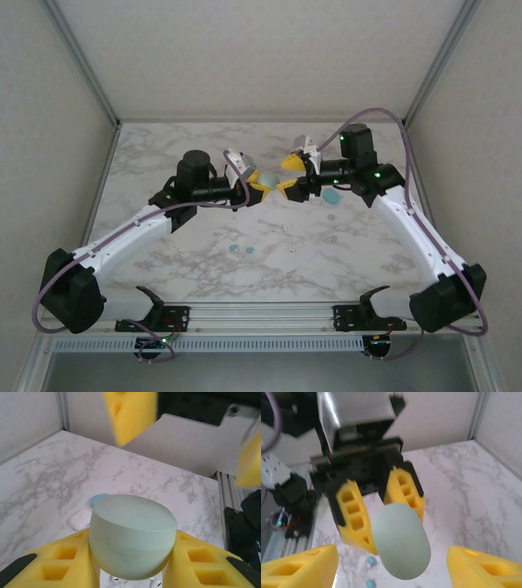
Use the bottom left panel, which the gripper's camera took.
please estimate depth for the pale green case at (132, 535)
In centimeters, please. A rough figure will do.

It's 6 cm away.

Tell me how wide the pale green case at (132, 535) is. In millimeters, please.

37 mm

